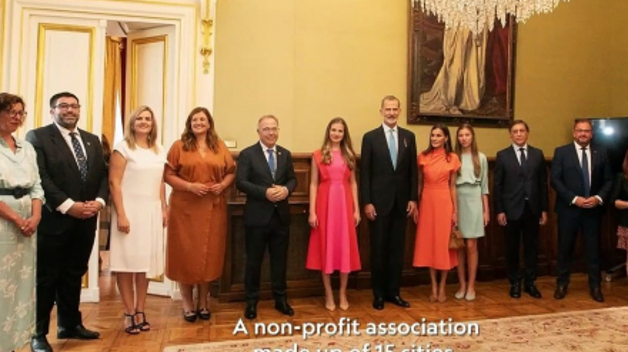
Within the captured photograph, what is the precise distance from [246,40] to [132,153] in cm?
157

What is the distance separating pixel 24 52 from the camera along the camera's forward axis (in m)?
4.08

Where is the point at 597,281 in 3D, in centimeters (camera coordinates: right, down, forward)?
(225, 84, 407)

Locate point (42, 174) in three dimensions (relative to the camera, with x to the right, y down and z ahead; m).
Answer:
(-1.51, -0.02, 3.06)

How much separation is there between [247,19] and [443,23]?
1.82 meters

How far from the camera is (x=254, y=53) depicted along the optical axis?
4.47 meters

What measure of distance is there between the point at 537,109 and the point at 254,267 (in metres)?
3.28

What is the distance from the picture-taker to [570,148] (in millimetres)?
4140

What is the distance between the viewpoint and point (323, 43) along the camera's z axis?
4.59m

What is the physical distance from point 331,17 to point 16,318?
324 centimetres

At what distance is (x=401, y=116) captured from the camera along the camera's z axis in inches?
188

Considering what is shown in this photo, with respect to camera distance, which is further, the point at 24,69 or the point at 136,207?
the point at 24,69

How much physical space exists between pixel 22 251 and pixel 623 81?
5.52 m

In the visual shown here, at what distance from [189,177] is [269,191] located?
0.53m

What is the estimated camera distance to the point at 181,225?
11.8ft

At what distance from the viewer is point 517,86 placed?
5.05 metres

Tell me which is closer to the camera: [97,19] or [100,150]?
[100,150]

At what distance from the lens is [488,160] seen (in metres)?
4.81

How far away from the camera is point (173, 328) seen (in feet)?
11.6

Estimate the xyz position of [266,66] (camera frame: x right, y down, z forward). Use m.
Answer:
(-0.40, -0.95, 4.48)
